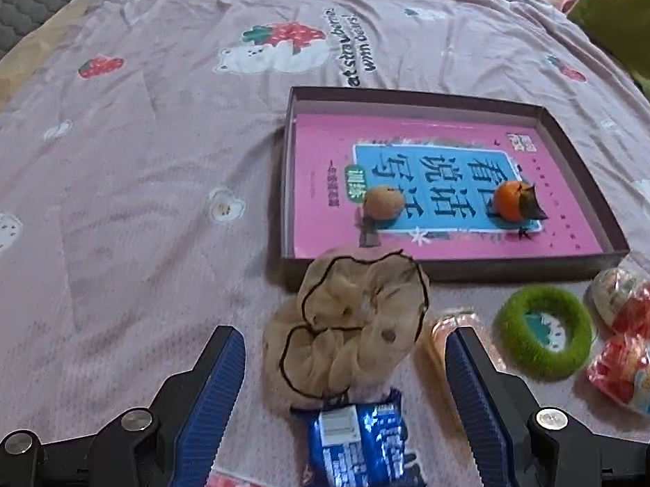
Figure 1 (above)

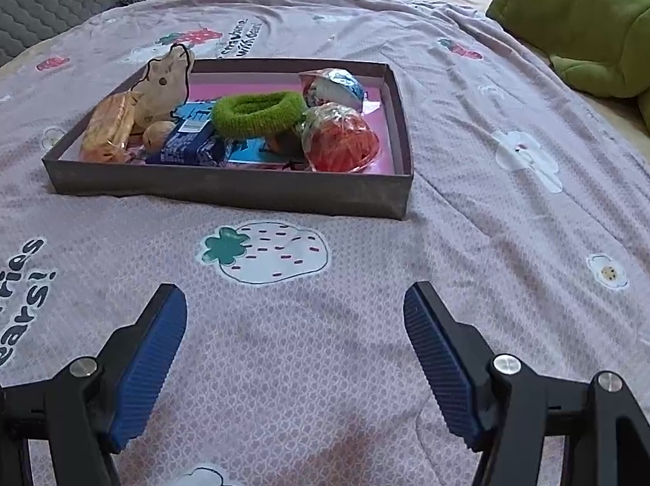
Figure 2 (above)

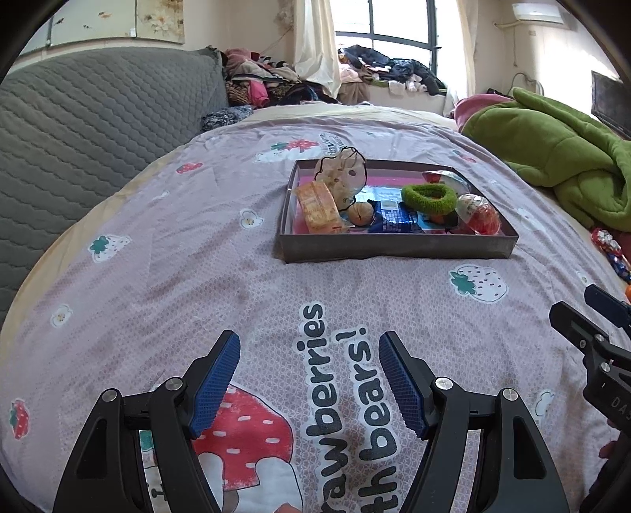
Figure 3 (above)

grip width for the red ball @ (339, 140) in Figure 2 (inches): 2.0
